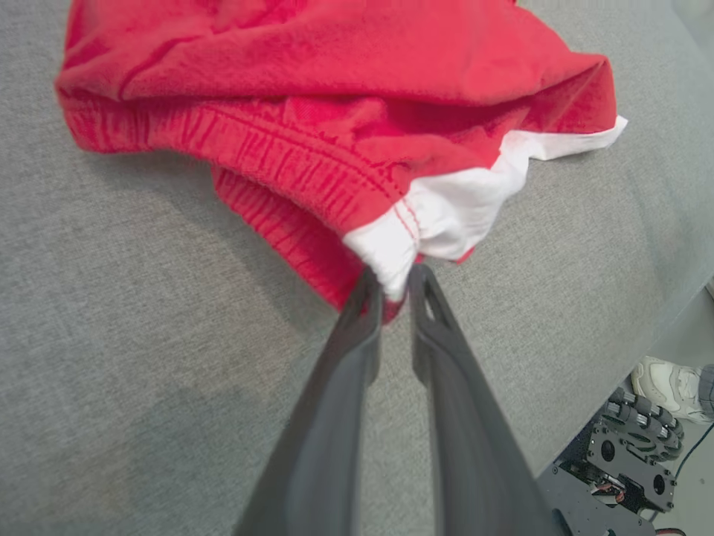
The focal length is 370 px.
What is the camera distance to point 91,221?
128 mm

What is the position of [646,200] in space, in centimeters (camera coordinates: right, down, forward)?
(21.8, -5.0, 25.2)

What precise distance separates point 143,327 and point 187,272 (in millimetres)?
23

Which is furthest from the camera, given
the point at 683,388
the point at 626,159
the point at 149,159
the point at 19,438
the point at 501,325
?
the point at 683,388

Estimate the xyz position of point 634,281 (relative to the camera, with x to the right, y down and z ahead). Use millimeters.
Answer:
(190, 9, 233)

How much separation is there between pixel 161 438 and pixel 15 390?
4.5cm

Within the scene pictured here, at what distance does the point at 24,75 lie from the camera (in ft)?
0.427

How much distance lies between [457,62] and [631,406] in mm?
480

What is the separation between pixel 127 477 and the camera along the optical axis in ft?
0.389

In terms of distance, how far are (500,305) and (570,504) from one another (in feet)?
1.278

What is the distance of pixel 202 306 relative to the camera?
0.441 ft

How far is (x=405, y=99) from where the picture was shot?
140mm

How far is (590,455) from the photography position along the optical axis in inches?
16.03

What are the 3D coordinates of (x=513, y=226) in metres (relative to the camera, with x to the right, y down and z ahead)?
(0.087, -0.023, 0.195)

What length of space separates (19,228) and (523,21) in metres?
0.269

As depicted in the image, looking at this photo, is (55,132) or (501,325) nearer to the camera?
(55,132)

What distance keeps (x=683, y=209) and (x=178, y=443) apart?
0.378 meters

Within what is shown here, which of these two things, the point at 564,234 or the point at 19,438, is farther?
the point at 564,234

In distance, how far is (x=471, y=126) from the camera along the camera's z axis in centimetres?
17.2

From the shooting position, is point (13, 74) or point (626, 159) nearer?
point (13, 74)

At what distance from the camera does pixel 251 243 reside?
0.475ft

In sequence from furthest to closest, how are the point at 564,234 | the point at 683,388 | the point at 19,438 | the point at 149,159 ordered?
1. the point at 683,388
2. the point at 564,234
3. the point at 149,159
4. the point at 19,438

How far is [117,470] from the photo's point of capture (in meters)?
0.118
